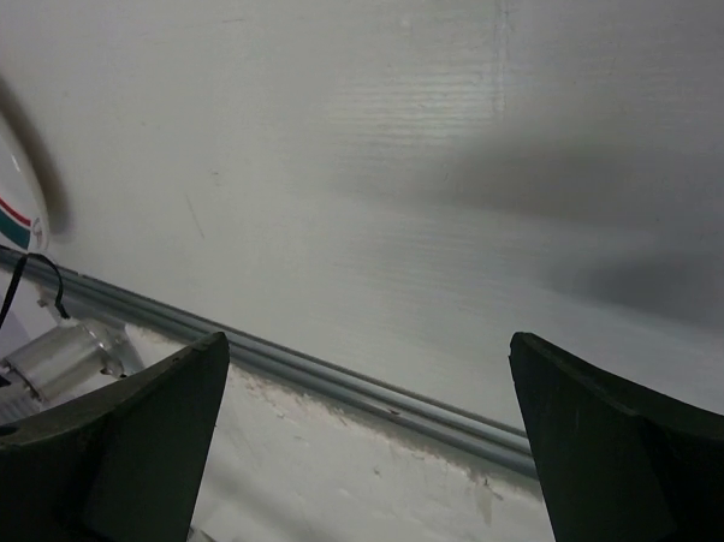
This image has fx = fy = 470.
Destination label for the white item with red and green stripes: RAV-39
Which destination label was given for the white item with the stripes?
The label given for it is RAV-39.

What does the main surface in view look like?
A plain, pale grey-white surface

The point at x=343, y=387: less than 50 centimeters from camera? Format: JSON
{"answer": true}

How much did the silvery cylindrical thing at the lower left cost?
Can't tell from the photo

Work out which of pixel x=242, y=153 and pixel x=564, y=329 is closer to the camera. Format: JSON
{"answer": "pixel x=564, y=329"}

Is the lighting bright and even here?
No, it is rather dim, with soft dark shadows on the right side.

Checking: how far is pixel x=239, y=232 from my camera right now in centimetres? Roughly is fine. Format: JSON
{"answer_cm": 26}

